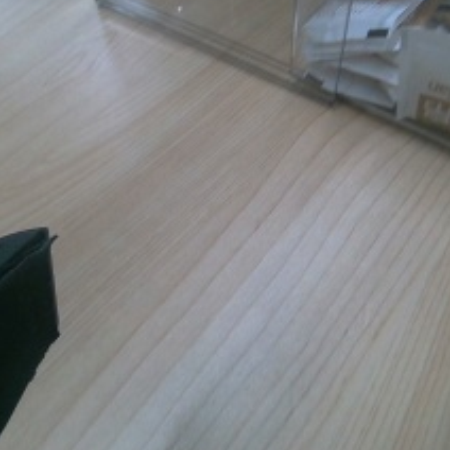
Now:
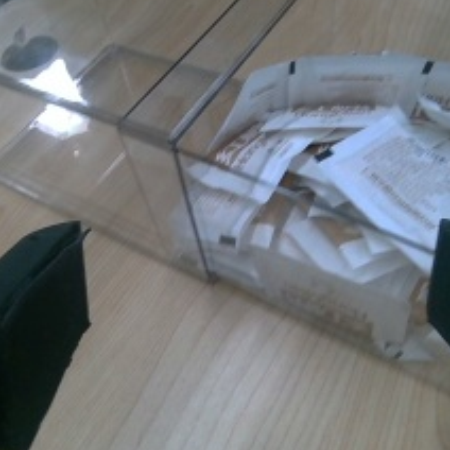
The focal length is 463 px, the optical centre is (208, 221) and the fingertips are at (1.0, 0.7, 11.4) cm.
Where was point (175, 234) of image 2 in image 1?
[309, 43]
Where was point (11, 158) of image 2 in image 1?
out of view
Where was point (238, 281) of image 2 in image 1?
[366, 102]
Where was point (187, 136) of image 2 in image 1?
out of view
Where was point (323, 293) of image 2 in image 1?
out of view
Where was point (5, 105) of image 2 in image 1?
out of view
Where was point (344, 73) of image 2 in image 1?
out of view
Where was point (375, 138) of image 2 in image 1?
out of view
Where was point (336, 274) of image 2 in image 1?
out of view
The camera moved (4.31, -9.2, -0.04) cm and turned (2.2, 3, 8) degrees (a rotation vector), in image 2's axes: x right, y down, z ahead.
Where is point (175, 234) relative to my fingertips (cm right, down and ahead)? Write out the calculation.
In image 1: (309, 43)
Lens distortion: small
With the camera's turn undone = (309, 43) rotated by (-2.2, -3, -8) degrees = (259, 54)
Disparity in y = 54 − 234 = -180 px
Pixels from centre = 54 − 221 = -167 px
Depth = (focal length × move down − pixels from centre × move ahead) / disparity = (463 × (-9.2) − (-167) × (-0.04)) / (-180) = (-4259.6 − 6.68) / (-180) = -4266.28 / (-180) = 23.7 cm
Right of the camera = (x − centre x) × depth / focal length = (175 − 208) × 23.7 / 463 = -1.7 cm
Down from the camera = (y − centre y) × depth / focal length = (234 − 221) × 23.7 / 463 = 0.7 cm
Offset = (right, down, depth) − fingertips = (-1.7, 0.7, 23.7) − (1.0, 0.7, 11.4) = (-2.7, 0.0, 12.3) cm
Between the fingers? no
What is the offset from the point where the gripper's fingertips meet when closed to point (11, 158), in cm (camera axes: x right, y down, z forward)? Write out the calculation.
In image 1: out of view, so can't triangulate
Depth by eye ≈ 26.3 cm
Right of the camera = (x − centre x) × depth / focal length = (11 − 208) × 26.3 / 463 = -11.2 cm
Down from the camera = (y − centre y) × depth / focal length = (158 − 221) × 26.3 / 463 = -3.6 cm
Offset = (right, down, depth) − fingertips = (-11.2, -3.6, 26.3) − (1.0, 0.7, 11.4) = (-12.2, -4.3, 14.9) cm
Between the fingers? no
